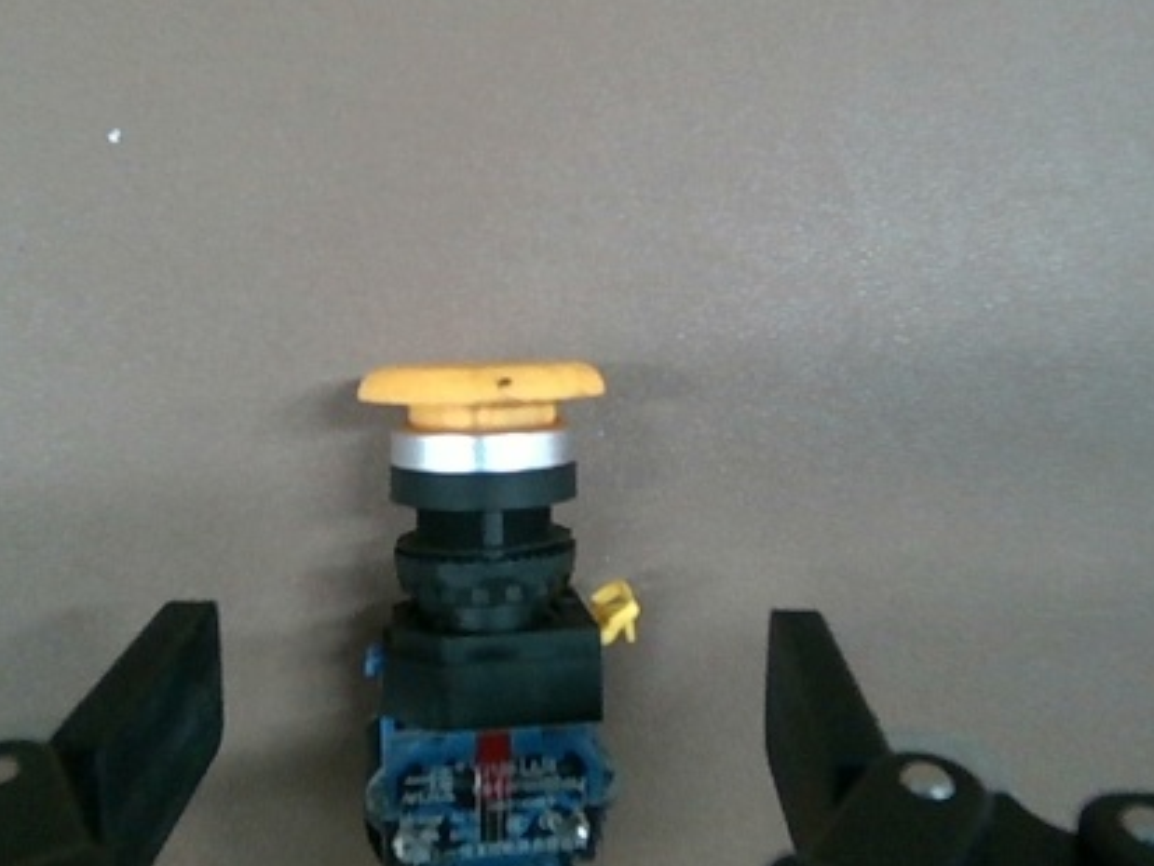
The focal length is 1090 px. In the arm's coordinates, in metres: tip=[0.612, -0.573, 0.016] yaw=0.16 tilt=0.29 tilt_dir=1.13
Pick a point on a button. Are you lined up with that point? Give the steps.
Button: pixel (484, 641)
Where the gripper would land: (493, 684)
Error right in the picture ≈ -0.002 m
Error up in the picture ≈ 0.008 m
Picture right, in the arm's axes = (cos(yaw), sin(yaw)) = (cos(0.16), sin(0.16)) = (0.987, 0.159)
Picture up, in the arm's axes = (-sin(yaw), cos(yaw)) = (-0.159, 0.987)
Move = error right · picture right + error up · picture up = -0.002 · (0.987, 0.159) + 0.008 · (-0.159, 0.987) = (-0.003, 0.008) m
Target = tip + move = (0.612, -0.573) + (-0.003, 0.008) = (0.609, -0.565) m
Distance to move = √((-0.003)² + 0.008²) = 0.009 m
Lined up (within 0.02 m)? 0.009 < 0.02, so yes
